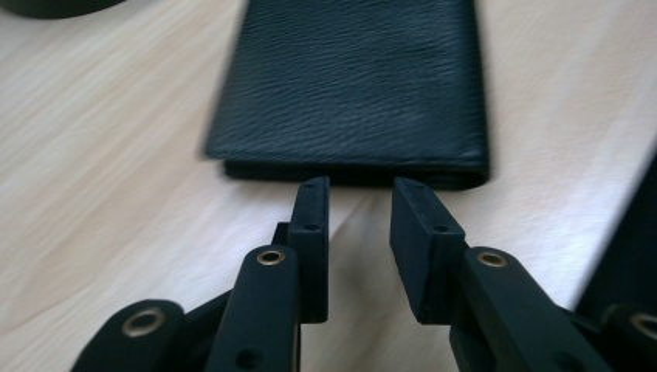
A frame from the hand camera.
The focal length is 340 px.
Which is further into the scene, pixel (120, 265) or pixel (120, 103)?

Between pixel (120, 265) and pixel (120, 103), the greater distance from the camera belongs to pixel (120, 103).

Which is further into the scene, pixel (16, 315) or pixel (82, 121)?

Between pixel (16, 315) and pixel (82, 121), the greater distance from the camera belongs to pixel (82, 121).

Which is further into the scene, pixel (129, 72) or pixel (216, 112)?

Between pixel (129, 72) and pixel (216, 112), the greater distance from the camera belongs to pixel (129, 72).

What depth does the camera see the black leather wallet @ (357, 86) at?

The distance from the camera to the black leather wallet @ (357, 86) is 126 mm.

